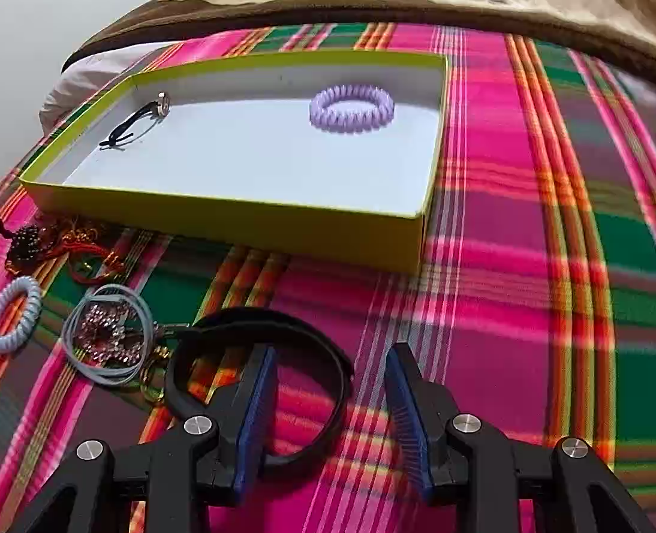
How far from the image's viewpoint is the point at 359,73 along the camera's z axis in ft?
0.736

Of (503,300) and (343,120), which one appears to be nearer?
(503,300)

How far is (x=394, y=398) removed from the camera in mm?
100

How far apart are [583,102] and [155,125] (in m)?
0.334

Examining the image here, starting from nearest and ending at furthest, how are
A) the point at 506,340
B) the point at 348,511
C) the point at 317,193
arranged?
the point at 348,511
the point at 506,340
the point at 317,193

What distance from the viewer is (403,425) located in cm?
8.9

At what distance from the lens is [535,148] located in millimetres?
182

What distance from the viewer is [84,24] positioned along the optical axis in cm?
110.7

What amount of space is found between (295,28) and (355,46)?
0.350 ft

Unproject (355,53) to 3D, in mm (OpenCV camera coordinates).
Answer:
(18, -143, 218)

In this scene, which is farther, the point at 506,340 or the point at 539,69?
the point at 539,69

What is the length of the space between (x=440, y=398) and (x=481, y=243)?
8.4cm

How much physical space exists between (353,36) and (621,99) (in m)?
0.256

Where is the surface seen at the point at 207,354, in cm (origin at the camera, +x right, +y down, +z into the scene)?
(-4.7, 3.4, 13.6)

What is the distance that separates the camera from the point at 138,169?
0.221 m

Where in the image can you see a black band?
(324,339)

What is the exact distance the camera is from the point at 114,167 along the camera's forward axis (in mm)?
231

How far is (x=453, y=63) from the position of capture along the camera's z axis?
25.7cm
